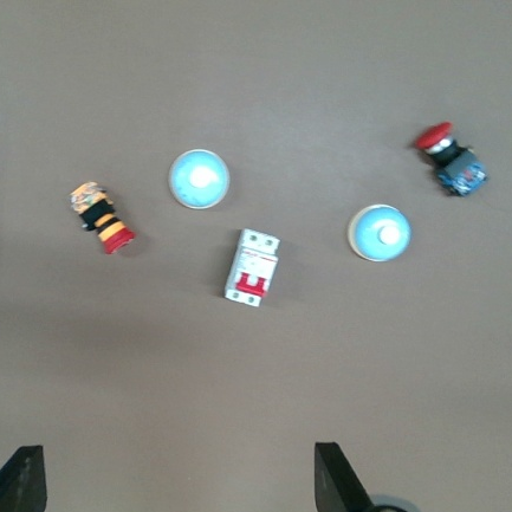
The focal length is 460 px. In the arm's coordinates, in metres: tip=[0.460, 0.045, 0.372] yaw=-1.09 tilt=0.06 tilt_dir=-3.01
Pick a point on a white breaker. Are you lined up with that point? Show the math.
White breaker: at (256, 260)
Where the gripper would land: (204, 280)
Gap right in the image: about 0.054 m
Gap up in the image: about 0.030 m
Image right, in the arm's axes = (cos(yaw), sin(yaw)) = (cos(-1.09), sin(-1.09)) = (0.462, -0.887)
Image up, in the arm's axes = (-sin(yaw), cos(yaw)) = (0.887, 0.462)
Move = gap right * image right + gap up * image up = 0.054 * (0.462, -0.887) + 0.030 * (0.887, 0.462) = (0.052, -0.034) m
Goal = tip + move = (0.460, 0.045) + (0.052, -0.034) = (0.512, 0.011) m
Distance to move = sqrt(0.052^2 + (-0.034)^2) = 0.062 m
Lined up (within 0.02 m)? 0.062 >= 0.02, so no
